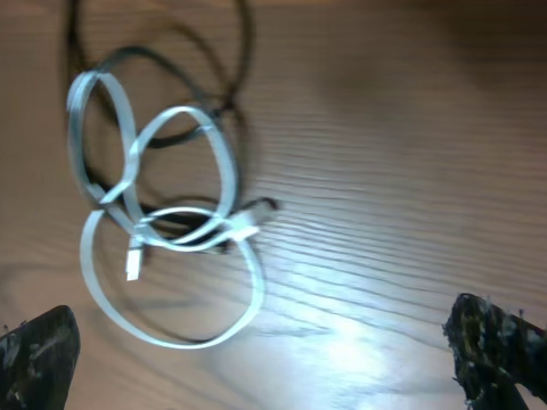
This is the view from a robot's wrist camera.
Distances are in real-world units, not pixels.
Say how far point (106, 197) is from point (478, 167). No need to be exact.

0.22 m

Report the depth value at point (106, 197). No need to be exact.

0.25 m

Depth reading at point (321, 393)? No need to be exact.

0.23 m

